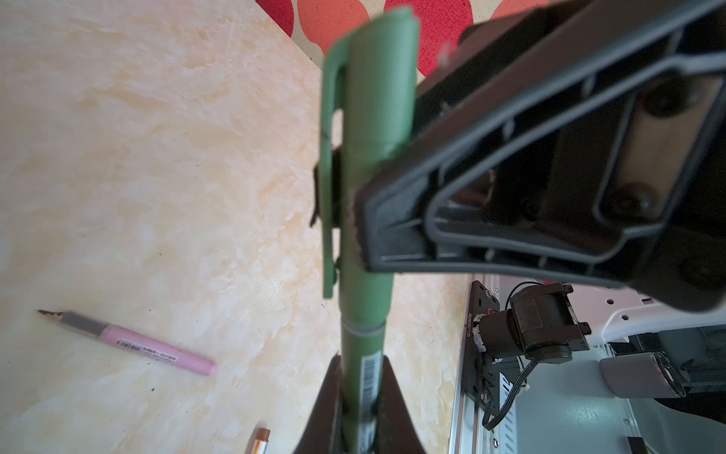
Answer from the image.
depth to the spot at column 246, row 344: 0.240 m
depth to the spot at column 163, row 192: 0.260 m
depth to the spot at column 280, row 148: 0.376 m
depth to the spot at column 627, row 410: 0.614 m
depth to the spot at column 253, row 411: 0.220 m
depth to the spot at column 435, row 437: 0.304 m
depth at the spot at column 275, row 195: 0.334 m
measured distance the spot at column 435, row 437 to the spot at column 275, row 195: 0.341 m
